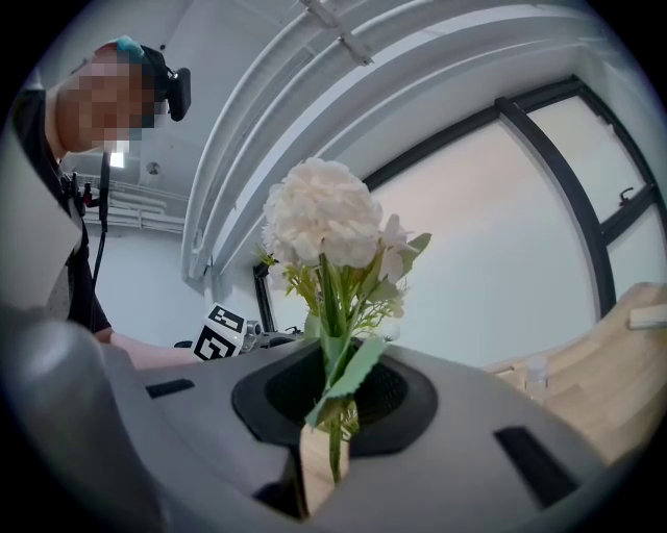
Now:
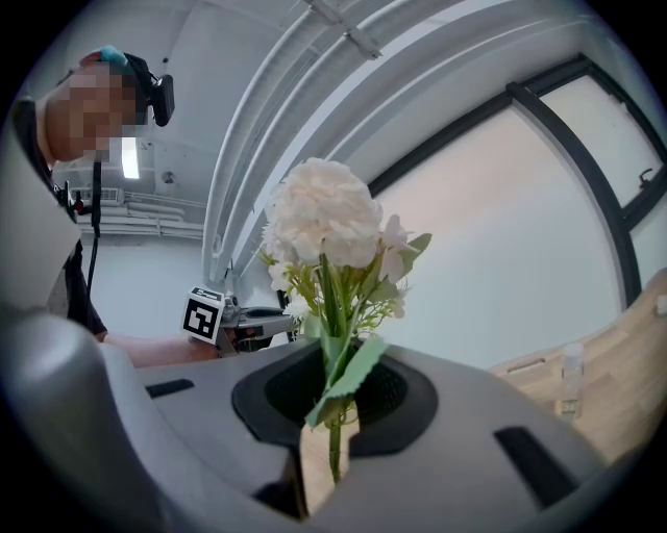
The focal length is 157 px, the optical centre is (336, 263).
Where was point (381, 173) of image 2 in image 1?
[369, 175]
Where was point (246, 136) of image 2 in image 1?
[232, 132]
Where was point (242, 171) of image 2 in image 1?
[227, 166]
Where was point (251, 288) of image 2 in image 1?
[230, 286]
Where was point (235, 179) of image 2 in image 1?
[219, 174]
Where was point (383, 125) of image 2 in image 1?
[368, 130]
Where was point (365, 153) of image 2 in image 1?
[349, 157]
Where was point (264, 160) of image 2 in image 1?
[248, 157]
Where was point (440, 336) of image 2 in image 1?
[416, 339]
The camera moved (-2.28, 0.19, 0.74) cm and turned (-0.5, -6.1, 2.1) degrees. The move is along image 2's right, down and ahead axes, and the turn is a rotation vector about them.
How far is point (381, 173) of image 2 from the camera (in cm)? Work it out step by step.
Match in image 1: (369, 175)
Lens distortion: too large to triangulate
Depth ~ 87.9 cm
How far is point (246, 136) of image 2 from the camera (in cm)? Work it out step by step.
Match in image 1: (232, 132)
Lens distortion: too large to triangulate
Depth ~ 61.2 cm
